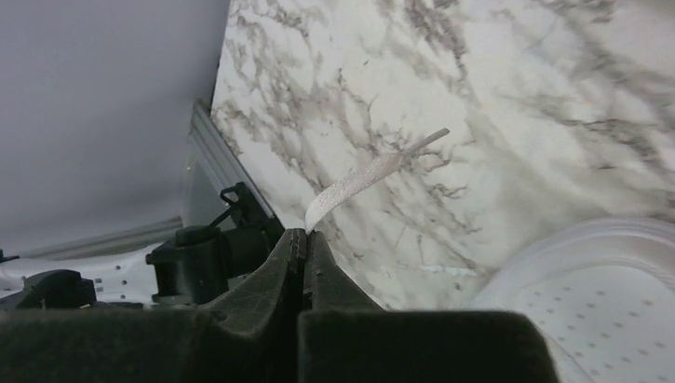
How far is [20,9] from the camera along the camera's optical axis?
456mm

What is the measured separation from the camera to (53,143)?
1.917ft

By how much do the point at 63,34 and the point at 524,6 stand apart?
0.535m

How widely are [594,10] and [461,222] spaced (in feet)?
0.523

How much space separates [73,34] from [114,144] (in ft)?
0.628

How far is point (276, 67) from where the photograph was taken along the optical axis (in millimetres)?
473

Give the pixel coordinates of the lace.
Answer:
(363, 175)

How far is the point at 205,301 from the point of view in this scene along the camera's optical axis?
1.513 ft

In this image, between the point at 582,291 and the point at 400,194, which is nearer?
the point at 582,291

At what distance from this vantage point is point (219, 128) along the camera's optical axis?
24.58 inches

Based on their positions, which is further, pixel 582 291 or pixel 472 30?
pixel 472 30

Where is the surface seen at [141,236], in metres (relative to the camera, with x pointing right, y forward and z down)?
(-0.391, 0.787, 0.089)

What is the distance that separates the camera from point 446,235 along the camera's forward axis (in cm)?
32.6

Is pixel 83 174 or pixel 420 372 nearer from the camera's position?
pixel 420 372

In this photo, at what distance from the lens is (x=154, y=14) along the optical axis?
21.37 inches

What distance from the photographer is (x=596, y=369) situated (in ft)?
0.645

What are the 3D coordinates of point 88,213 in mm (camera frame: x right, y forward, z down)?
(-447, 706, 40)

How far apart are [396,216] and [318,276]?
27.5cm
